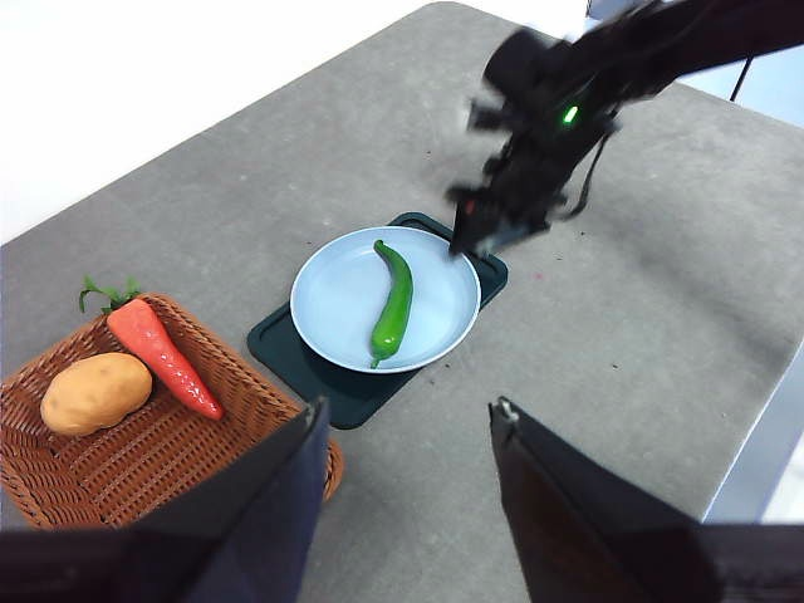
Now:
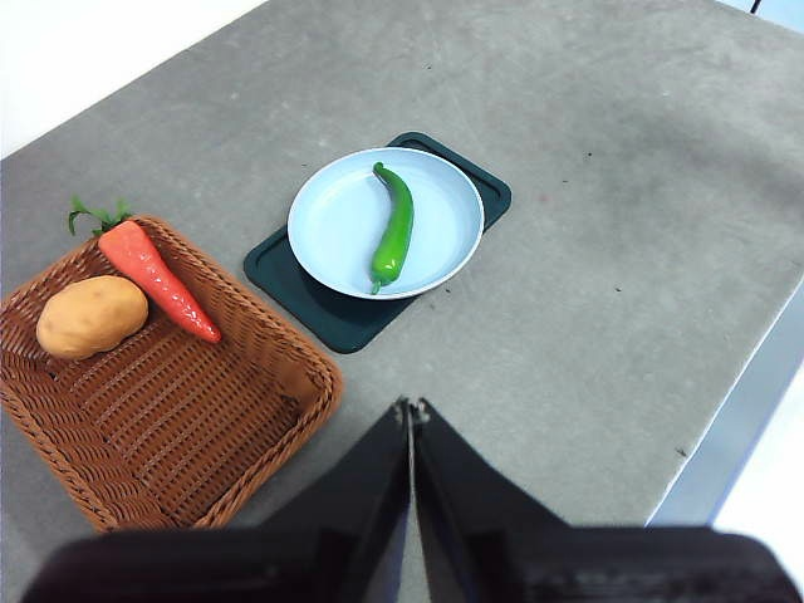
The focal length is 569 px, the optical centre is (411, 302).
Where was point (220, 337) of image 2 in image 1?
[222, 413]
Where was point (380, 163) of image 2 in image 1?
[380, 241]
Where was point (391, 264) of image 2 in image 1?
[390, 338]
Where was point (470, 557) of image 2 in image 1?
on the gripper
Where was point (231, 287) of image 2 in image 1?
[235, 363]
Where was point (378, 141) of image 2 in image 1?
[380, 220]
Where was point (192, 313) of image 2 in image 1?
[195, 390]
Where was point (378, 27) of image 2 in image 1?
[380, 114]
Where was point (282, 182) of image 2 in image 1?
[286, 259]
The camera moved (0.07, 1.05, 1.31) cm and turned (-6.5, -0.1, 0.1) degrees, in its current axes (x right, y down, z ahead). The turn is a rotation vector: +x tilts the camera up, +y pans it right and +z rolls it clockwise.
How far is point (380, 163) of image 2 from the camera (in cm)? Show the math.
Match in image 1: (380, 241)
Lens distortion: small
Corrected for the turn = (380, 241) rotated by (6.5, 0.1, -0.1) degrees = (380, 175)
Shift in y = 175 - 163 = 12 px
Pixels from centre = 175 - 302 = -127 px
Depth = (focal length * move down - pixels from centre * move ahead) / shift = (569 * 1.05 - (-127) * 1.31) / 12 = (597.45 - (-166.37)) / 12 = 763.82 / 12 = 63.7 cm
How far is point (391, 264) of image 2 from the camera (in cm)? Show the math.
Match in image 1: (390, 338)
Lens distortion: small
Corrected for the turn = (390, 338) rotated by (6.5, 0.1, -0.1) degrees = (391, 273)
Shift in y = 273 - 264 = 9 px, too small to triangulate
Estimated depth: about 55.3 cm
